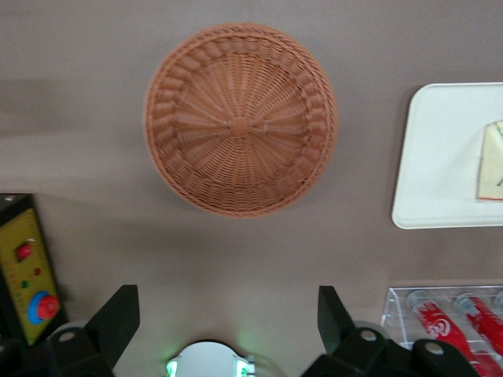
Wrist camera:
Give the vertical distance between the gripper's pointing direction and the basket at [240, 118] in the hand-mounted camera view.
a: down: 11.6 cm
b: up: 11.6 cm
b
In the approach direction, what's the distance between the fingertips and the basket?
a: 35.9 cm
b: 8.5 cm
c: 22.2 cm
d: 13.7 cm
a
